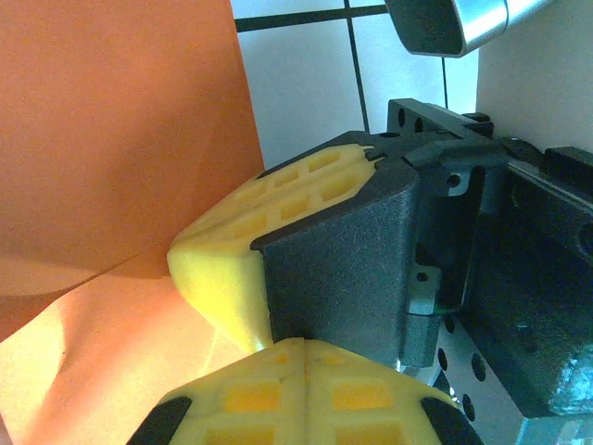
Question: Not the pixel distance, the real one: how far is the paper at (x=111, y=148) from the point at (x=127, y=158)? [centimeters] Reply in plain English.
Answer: Around 0.5 centimetres, point to point.

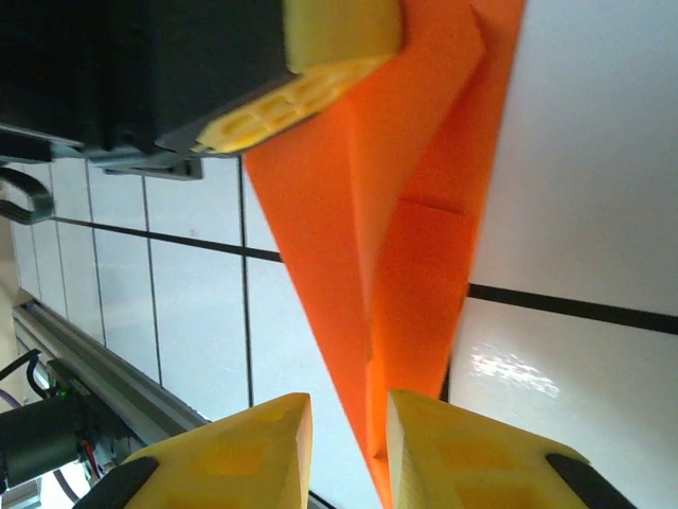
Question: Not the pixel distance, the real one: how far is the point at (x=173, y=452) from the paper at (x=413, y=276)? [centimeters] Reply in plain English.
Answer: Around 8.0 centimetres, point to point.

